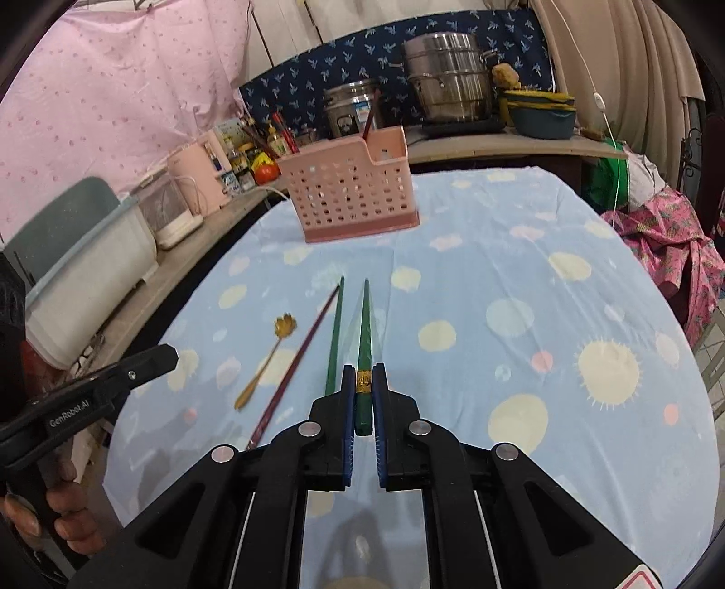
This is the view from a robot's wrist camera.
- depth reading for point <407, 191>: 36.7 centimetres
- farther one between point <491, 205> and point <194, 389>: Point <491, 205>
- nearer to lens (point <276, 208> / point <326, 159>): Point <326, 159>
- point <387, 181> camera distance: 35.8 centimetres
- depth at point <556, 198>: 36.4 centimetres
